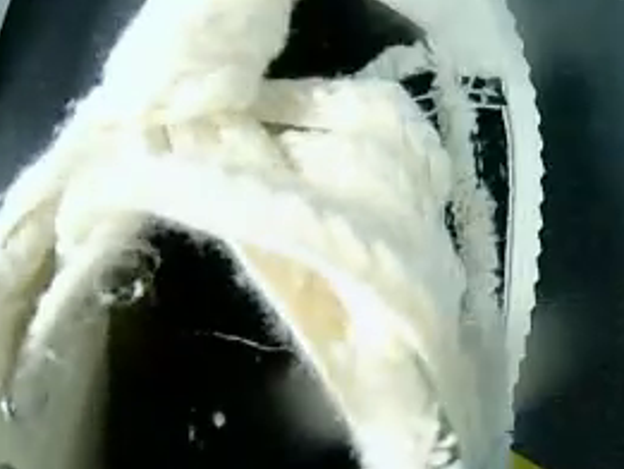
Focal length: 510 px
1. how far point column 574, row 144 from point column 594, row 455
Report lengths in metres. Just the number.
0.08
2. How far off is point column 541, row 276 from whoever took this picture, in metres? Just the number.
0.12
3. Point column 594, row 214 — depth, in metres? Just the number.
0.11
